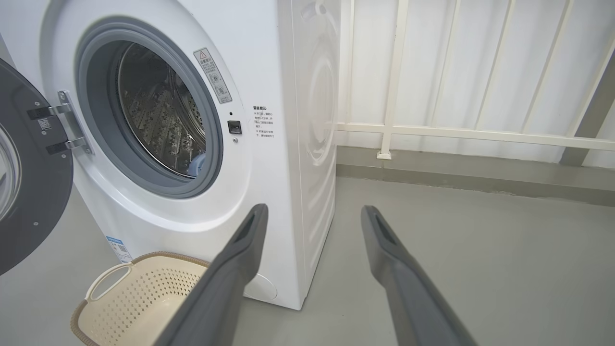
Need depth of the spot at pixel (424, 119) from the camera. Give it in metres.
It's about 1.046 metres away.
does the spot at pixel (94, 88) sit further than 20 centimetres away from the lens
Yes
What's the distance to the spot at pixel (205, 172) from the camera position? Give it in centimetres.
Somewhere near 43.1 centimetres.
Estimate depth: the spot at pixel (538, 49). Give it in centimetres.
Roughly 82.5 centimetres from the viewpoint.
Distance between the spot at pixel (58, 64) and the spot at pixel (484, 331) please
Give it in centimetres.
Estimated: 99.6 centimetres.
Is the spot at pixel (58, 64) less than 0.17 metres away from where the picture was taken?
No
